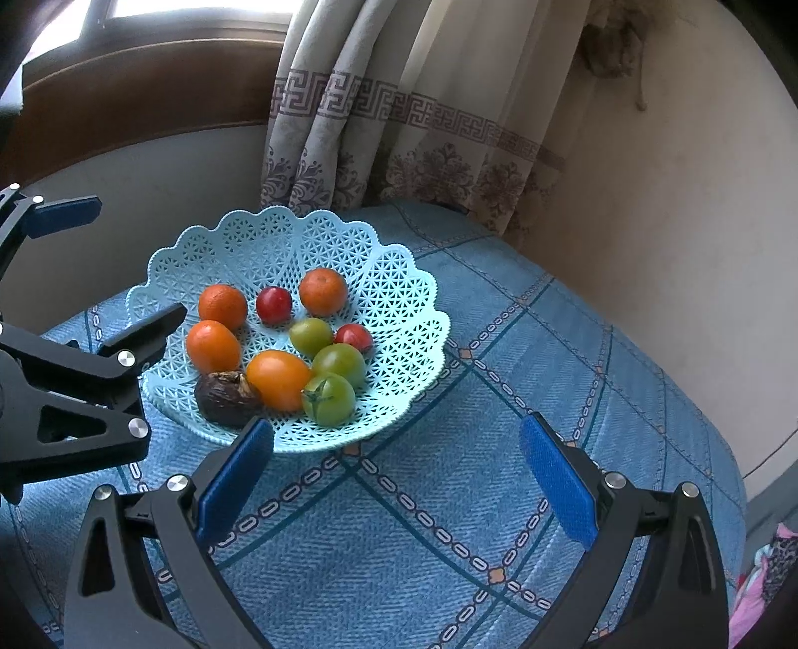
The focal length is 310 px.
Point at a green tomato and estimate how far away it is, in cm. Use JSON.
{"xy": [328, 397], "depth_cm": 15.4}
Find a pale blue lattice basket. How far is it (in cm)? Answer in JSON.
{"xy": [250, 253], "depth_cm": 24.3}
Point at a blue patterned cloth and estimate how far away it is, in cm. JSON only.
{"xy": [422, 535], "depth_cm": 15.1}
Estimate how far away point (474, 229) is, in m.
0.476
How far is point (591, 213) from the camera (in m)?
0.833
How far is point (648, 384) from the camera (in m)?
0.321
